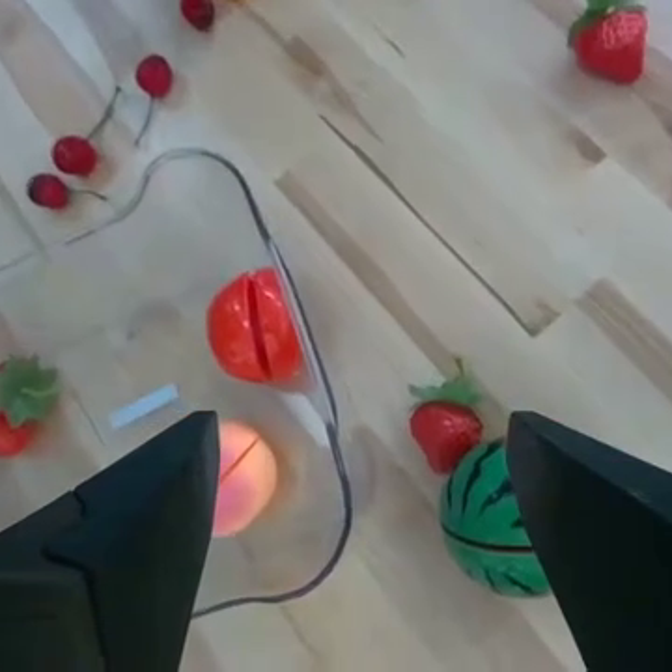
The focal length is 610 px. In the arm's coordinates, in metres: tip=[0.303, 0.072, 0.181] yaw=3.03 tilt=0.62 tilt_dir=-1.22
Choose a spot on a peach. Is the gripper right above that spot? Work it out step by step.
Peach: pixel (247, 476)
Going straight down, the gripper lands at: (463, 442)
Error right in the picture ≈ -0.095 m
Error up in the picture ≈ -0.016 m
Picture right, in the arm's axes = (cos(yaw), sin(yaw)) = (cos(3.03), sin(3.03)) = (-0.994, 0.111)
Picture up, in the arm's axes = (-sin(yaw), cos(yaw)) = (-0.111, -0.994)
Move = error right × picture right + error up × picture up = -0.095 × (-0.994, 0.111) + (-0.016) × (-0.111, -0.994) = (0.096, 0.005) m
Target = tip + move = (0.303, 0.072) + (0.096, 0.005) = (0.399, 0.077) m
Length of the move = √(0.096² + 0.005²) = 0.096 m
Lined up (within 0.02 m)? 0.096 ≥ 0.02, so no
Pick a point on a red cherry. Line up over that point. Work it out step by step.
Red cherry: pixel (73, 152)
Going straight down, the gripper lands at: (463, 442)
Error right in the picture ≈ -0.220 m
Error up in the picture ≈ 0.170 m
Picture right, in the arm's axes = (cos(yaw), sin(yaw)) = (cos(3.03), sin(3.03)) = (-0.994, 0.111)
Picture up, in the arm's axes = (-sin(yaw), cos(yaw)) = (-0.111, -0.994)
Move = error right × picture right + error up × picture up = -0.220 × (-0.994, 0.111) + 0.170 × (-0.111, -0.994) = (0.200, -0.193) m
Target = tip + move = (0.303, 0.072) + (0.200, -0.193) = (0.503, -0.121) m
Length of the move = √(0.200² + (-0.193)²) = 0.278 m
Lined up before the move (within 0.02 m)? 0.278 ≥ 0.02, so no
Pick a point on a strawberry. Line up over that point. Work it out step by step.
Strawberry: pixel (609, 30)
Going straight down, the gripper lands at: (463, 442)
Error right in the picture ≈ 0.073 m
Error up in the picture ≈ 0.188 m
Picture right, in the arm's axes = (cos(yaw), sin(yaw)) = (cos(3.03), sin(3.03)) = (-0.994, 0.111)
Picture up, in the arm's axes = (-sin(yaw), cos(yaw)) = (-0.111, -0.994)
Move = error right × picture right + error up × picture up = 0.073 × (-0.994, 0.111) + 0.188 × (-0.111, -0.994) = (-0.093, -0.179) m
Target = tip + move = (0.303, 0.072) + (-0.093, -0.179) = (0.210, -0.107) m
Length of the move = √((-0.093)² + (-0.179)²) = 0.202 m
Lined up before the move (within 0.02 m)? 0.202 ≥ 0.02, so no
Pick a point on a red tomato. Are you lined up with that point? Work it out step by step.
Red tomato: pixel (252, 329)
Going straight down, the gripper lands at: (463, 442)
Error right in the picture ≈ -0.086 m
Error up in the picture ≈ 0.049 m
Picture right, in the arm's axes = (cos(yaw), sin(yaw)) = (cos(3.03), sin(3.03)) = (-0.994, 0.111)
Picture up, in the arm's axes = (-sin(yaw), cos(yaw)) = (-0.111, -0.994)
Move = error right × picture right + error up × picture up = -0.086 × (-0.994, 0.111) + 0.049 × (-0.111, -0.994) = (0.080, -0.058) m
Target = tip + move = (0.303, 0.072) + (0.080, -0.058) = (0.383, 0.014) m
Length of the move = √(0.080² + (-0.058)²) = 0.099 m
Lined up (within 0.02 m)? 0.099 ≥ 0.02, so no
